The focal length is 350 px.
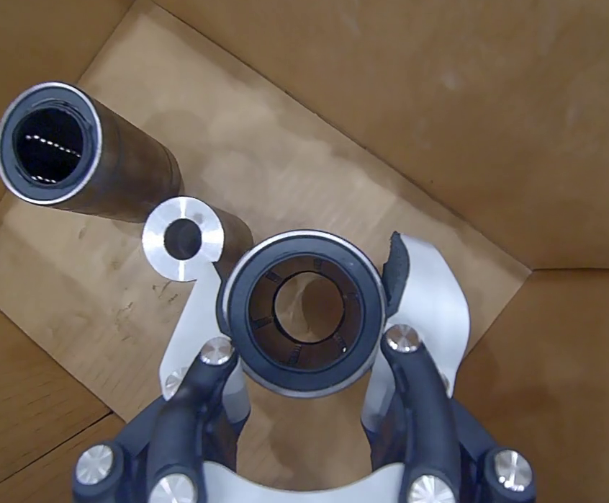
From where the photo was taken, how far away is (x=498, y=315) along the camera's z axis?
17.7 centimetres

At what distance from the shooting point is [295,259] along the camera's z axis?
108mm

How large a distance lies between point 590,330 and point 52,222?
0.282m

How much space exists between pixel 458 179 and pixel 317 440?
0.513 ft

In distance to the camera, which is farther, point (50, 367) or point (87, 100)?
point (50, 367)

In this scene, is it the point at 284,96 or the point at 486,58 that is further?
the point at 284,96

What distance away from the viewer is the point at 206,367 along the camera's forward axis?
0.084 meters

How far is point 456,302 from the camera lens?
8.6 centimetres

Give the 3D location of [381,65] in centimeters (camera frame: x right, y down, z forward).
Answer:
(2.5, -6.2, 11.3)

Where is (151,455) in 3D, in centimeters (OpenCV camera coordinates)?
(-2.9, 3.8, 6.3)

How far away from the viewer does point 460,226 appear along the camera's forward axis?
0.598 feet

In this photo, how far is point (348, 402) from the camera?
18.7 centimetres

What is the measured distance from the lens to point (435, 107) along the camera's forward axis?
0.370 ft

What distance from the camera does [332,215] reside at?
193 millimetres

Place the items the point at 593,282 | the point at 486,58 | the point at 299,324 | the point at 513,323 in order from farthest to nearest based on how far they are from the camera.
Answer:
the point at 299,324 > the point at 513,323 > the point at 593,282 > the point at 486,58

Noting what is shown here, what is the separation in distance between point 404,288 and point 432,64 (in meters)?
0.064

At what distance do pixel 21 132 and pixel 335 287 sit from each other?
0.159 meters
